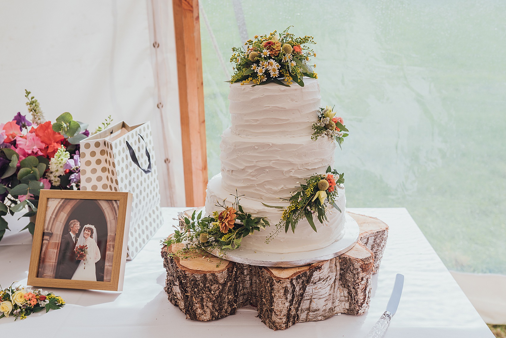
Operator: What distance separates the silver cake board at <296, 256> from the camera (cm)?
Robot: 95.8 centimeters
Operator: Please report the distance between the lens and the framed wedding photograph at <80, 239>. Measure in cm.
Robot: 103.7 centimeters
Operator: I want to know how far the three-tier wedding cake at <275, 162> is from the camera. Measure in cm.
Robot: 95.5 centimeters
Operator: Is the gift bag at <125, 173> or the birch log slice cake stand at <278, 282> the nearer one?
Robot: the birch log slice cake stand
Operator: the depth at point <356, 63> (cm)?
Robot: 154.2 centimeters
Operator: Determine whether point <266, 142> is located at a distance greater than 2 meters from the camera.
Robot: nope
